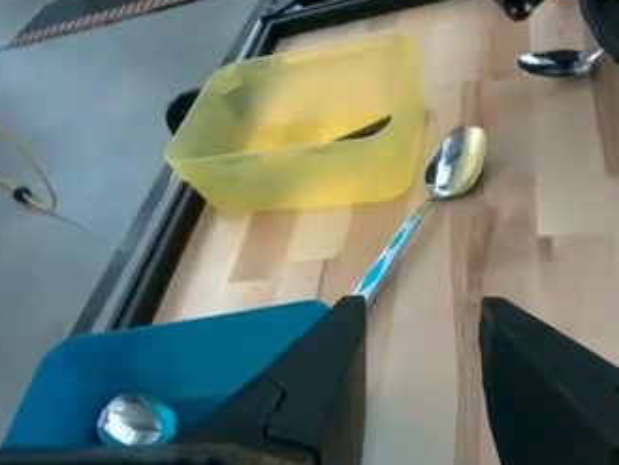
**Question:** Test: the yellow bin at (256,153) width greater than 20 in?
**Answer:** no

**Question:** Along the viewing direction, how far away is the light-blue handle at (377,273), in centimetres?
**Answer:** 38.3 cm

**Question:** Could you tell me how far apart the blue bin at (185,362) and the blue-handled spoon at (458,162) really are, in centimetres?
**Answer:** 21.8 cm

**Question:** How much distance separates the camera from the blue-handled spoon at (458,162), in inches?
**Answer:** 16.5 in

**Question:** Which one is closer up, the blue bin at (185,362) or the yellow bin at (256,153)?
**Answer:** the blue bin

